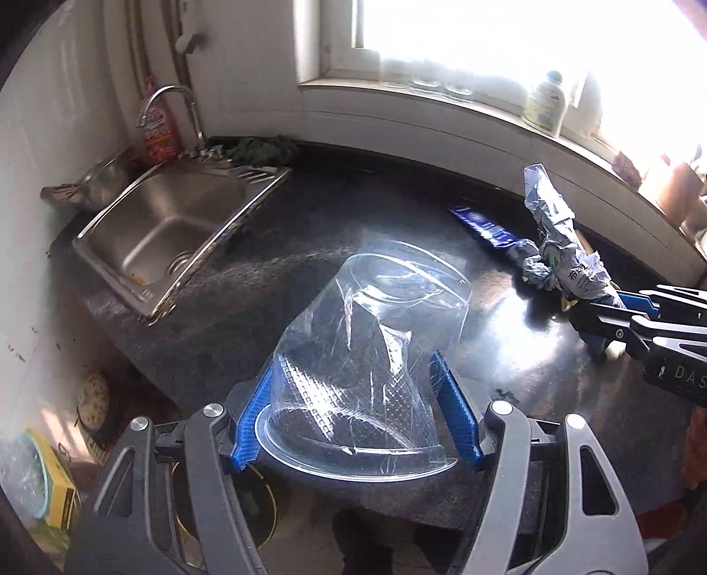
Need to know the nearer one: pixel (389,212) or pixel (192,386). pixel (192,386)
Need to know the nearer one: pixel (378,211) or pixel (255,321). pixel (255,321)
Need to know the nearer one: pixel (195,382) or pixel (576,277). pixel (576,277)
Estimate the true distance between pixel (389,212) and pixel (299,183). 19.1 centimeters
